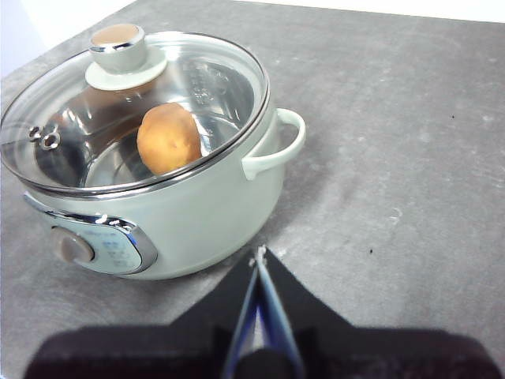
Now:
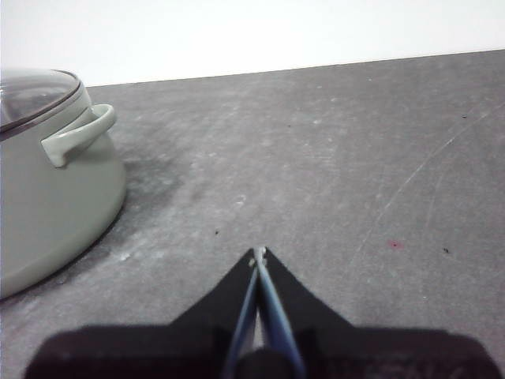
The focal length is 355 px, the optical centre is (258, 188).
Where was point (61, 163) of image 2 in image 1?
[253, 179]
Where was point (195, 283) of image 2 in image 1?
[352, 307]
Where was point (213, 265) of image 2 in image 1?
[369, 292]
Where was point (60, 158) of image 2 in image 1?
[253, 175]
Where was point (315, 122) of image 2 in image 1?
[485, 119]
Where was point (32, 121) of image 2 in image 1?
[237, 143]
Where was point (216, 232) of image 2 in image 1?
[370, 251]
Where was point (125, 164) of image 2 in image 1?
hidden
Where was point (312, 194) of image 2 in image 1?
[479, 230]
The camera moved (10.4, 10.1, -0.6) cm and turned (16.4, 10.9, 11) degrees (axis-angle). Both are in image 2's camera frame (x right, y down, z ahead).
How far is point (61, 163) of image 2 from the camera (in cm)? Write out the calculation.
Same point in image 1: (253, 179)
Lens distortion: small
With the camera's turn undone = (253, 179) rotated by (-16.4, -10.9, -11) degrees = (191, 291)
Disparity in x = 191 - 61 = 130 px
Pixels from centre = 191 - 258 = -67 px
Depth = (focal length · move right - pixels from centre · move ahead) / disparity = (355 · 10.4 - (-67) · (-0.6)) / 130 = (3692 - 40.2) / 130 = 3651.8 / 130 = 28.1 cm
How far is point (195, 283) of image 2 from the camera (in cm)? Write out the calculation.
Same point in image 1: (352, 307)
Lens distortion: small
With the camera's turn undone = (352, 307) rotated by (-16.4, -10.9, -11) degrees = (324, 410)
Disparity in x = 324 - 195 = 129 px
Pixels from centre = 324 - 258 = 66 px
Depth = (focal length · move right - pixels from centre · move ahead) / disparity = (355 · 10.4 - 66 · (-0.6)) / 129 = (3692 - (-39.6)) / 129 = 3731.6 / 129 = 28.9 cm
